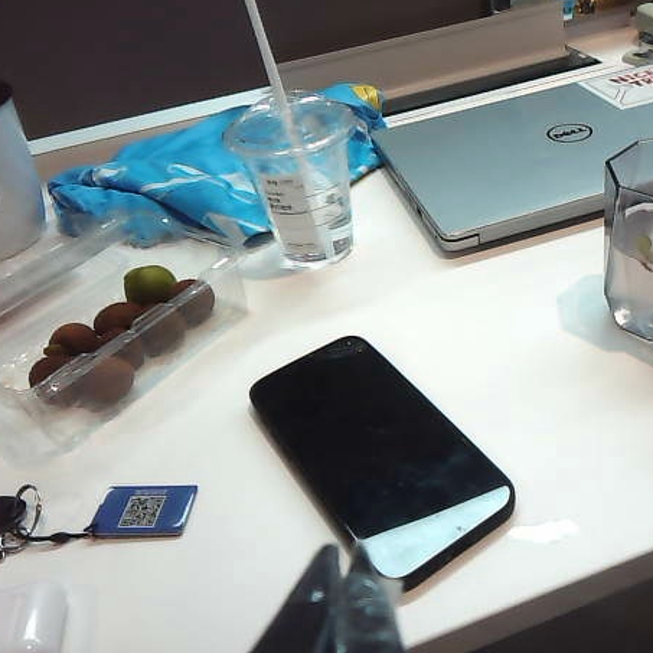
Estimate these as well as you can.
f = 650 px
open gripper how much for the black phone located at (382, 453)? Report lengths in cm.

8.4 centimeters

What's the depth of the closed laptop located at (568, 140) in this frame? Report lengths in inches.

23.1 inches

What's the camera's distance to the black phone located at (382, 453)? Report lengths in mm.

345 millimeters

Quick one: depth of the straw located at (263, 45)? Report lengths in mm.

479 millimeters

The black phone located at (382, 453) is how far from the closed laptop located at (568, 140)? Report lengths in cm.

36.6 centimeters

